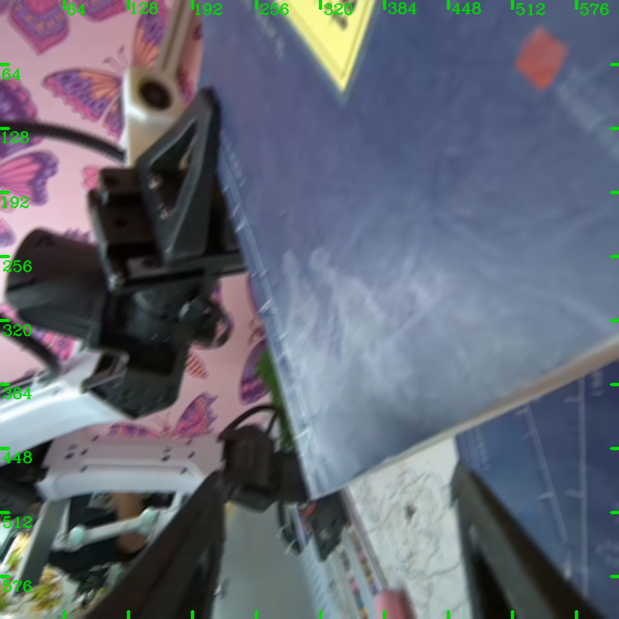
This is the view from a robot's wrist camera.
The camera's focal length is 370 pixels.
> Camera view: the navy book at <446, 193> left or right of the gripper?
right
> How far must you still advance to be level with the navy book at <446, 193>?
8 mm
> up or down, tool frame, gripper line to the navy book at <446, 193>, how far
71 mm up
